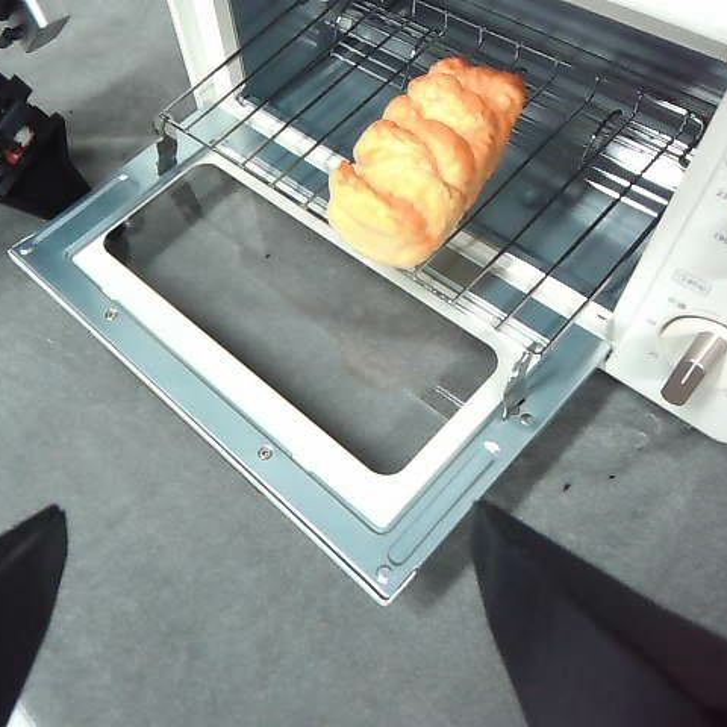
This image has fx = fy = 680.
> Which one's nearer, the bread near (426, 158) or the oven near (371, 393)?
The bread.
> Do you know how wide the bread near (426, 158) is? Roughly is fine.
5 cm.
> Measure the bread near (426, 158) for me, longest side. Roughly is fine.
10 cm.
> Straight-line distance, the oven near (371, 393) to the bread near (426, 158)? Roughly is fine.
13 cm.
